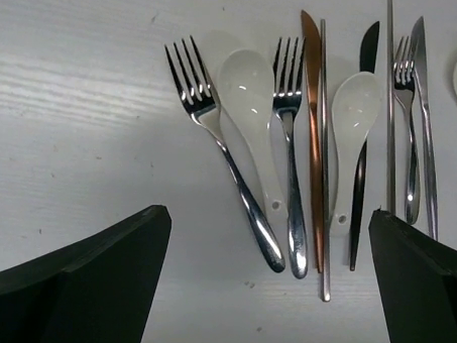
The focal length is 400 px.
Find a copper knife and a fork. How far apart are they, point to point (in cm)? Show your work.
Copper knife: pixel (310, 31), depth ≈ 31.0 cm
Fork: pixel (288, 93), depth ≈ 31.0 cm
Difference across the image ≈ 5.2 cm
Depth difference = 31.0 - 31.0 = 0.0 cm
Total distance = √(difference across the image² + depth difference²) = √(5.2² + 0.0²) = 5.2 cm
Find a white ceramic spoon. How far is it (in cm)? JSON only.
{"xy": [357, 102], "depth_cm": 31.4}
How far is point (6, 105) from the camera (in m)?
0.250
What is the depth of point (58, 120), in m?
0.261
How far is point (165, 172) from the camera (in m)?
0.286
